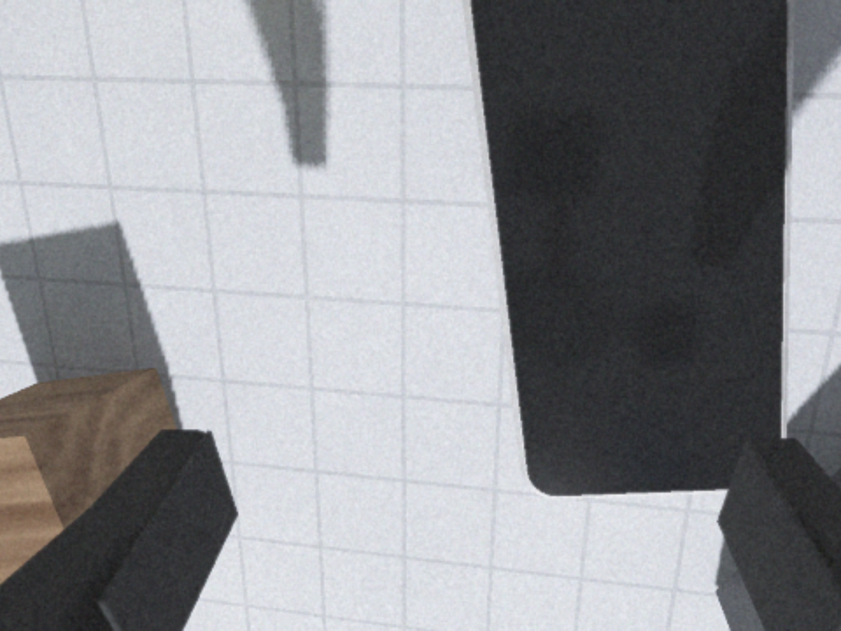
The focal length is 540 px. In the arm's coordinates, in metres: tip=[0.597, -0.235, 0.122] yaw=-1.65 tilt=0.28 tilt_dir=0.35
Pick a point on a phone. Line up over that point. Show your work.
Phone: at (638, 233)
Spot straight below the gripper: (504, 363)
Offset right in the picture ≈ 0.031 m
Offset up in the picture ≈ 0.039 m
Picture right, in the arm's axes = (cos(yaw), sin(yaw)) = (cos(-1.65), sin(-1.65)) = (-0.079, -0.997)
Picture up, in the arm's axes = (-sin(yaw), cos(yaw)) = (0.997, -0.079)
Move = offset right × picture right + offset up × picture up = 0.031 × (-0.079, -0.997) + 0.039 × (0.997, -0.079) = (0.036, -0.034) m
Target = tip + move = (0.597, -0.235) + (0.036, -0.034) = (0.633, -0.269) m
Distance to move = √(0.036² + (-0.034)²) = 0.050 m
Lined up before moving (within 0.02 m)? 0.050 ≥ 0.02, so no
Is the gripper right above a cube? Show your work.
Cube: at (27, 470)
Spot straight below the gripper: (504, 363)
Offset right in the picture ≈ -0.108 m
Offset up in the picture ≈ -0.017 m
Picture right, in the arm's axes = (cos(yaw), sin(yaw)) = (cos(-1.65), sin(-1.65)) = (-0.079, -0.997)
Picture up, in the arm's axes = (-sin(yaw), cos(yaw)) = (0.997, -0.079)
Move = offset right × picture right + offset up × picture up = -0.108 × (-0.079, -0.997) + (-0.017) × (0.997, -0.079) = (-0.008, 0.109) m
Target = tip + move = (0.597, -0.235) + (-0.008, 0.109) = (0.589, -0.126) m
Distance to move = √((-0.008)² + 0.109²) = 0.109 m
Lined up (within 0.02 m)? 0.109 ≥ 0.02, so no
